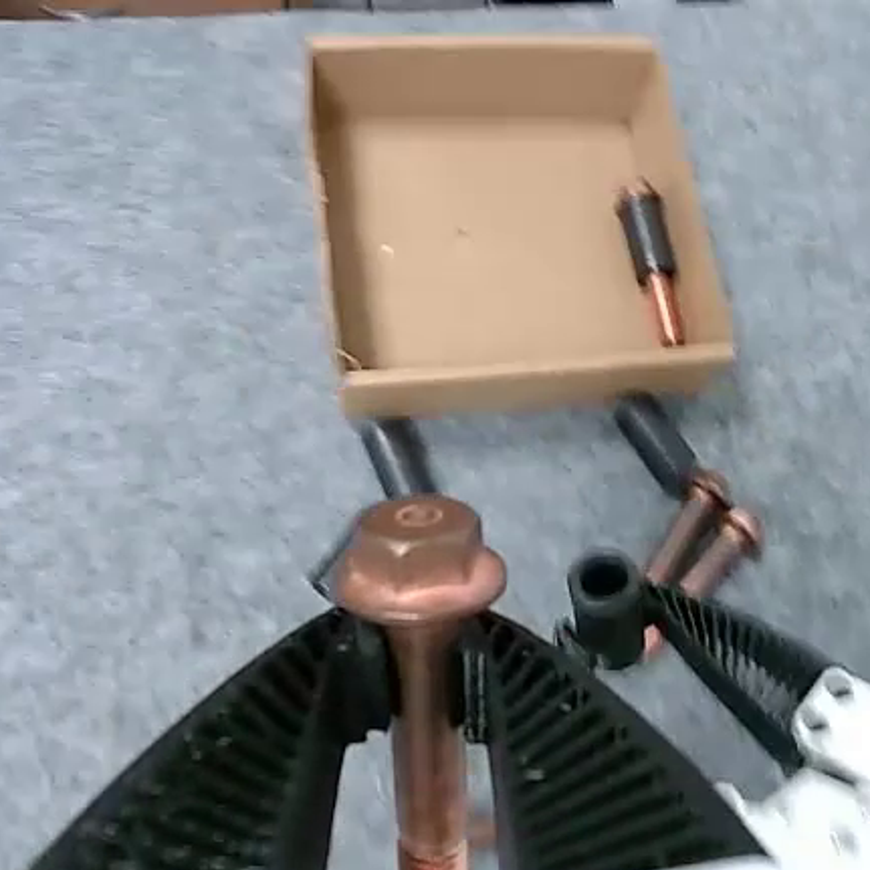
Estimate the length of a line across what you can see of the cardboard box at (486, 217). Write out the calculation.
True size ≈ 16.0 cm
Endpoints: (324, 231), (698, 200)
Size in pixels = sqrt((698 - 324)^2 + (231 - 200)^2) = 375 px
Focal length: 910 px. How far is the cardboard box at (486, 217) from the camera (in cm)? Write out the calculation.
Distance from the camera = focal length * true size / size in pixels = 910 * 16.0 / 375 = 38.8 cm
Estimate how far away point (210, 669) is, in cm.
34.0
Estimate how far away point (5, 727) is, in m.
0.328
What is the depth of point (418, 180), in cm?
41.6
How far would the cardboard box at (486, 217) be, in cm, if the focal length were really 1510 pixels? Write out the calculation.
Distance from the camera = focal length * true size / size in pixels = 1510 * 16.0 / 375 = 64.4 cm
